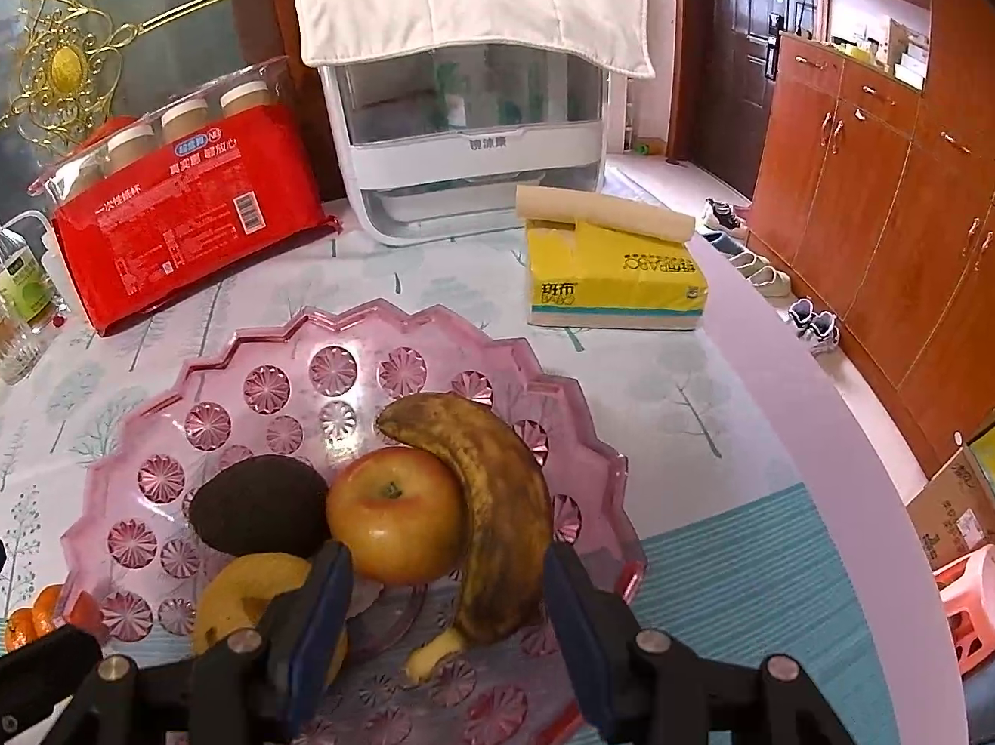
<question>Should someone behind the camera, looking the same way, grab the red pack at (224, 192) with their left or right hand to avoid reaching across their body?</question>
<answer>Left</answer>
<question>If the gripper always grabs whichever remaining object is closest to the camera, would it grab the banana at (502, 478) earlier than the red pack at (224, 192)?</question>
<answer>Yes</answer>
<question>To correct an aim that landed on the apple at (397, 506) when the red pack at (224, 192) was the target, which way in the image should it move, left or right?</question>
<answer>Left</answer>
